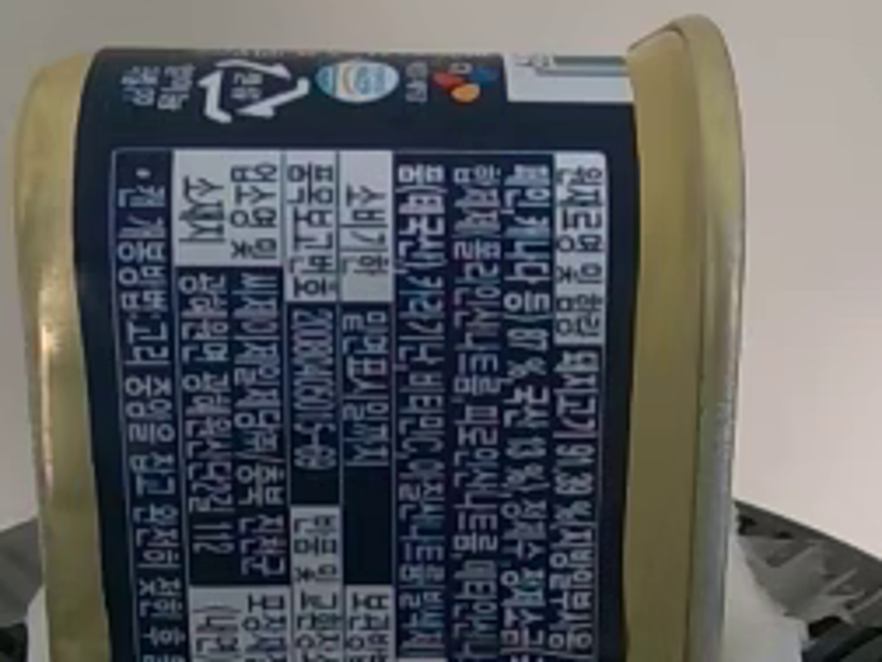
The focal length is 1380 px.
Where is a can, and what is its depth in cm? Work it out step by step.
Position in the image: (379, 316)
Endpoints: (48, 615), (719, 578)
Size in pixels = √((719 − 48)² + (615 − 578)²) = 672 px
True size ≈ 4.4 cm
Depth = focal length × true size ÷ size in pixels = 1380 × 4.4 ÷ 672 = 9.0 cm
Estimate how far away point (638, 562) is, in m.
0.09
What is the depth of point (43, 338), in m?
0.09
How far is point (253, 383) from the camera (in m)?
0.09
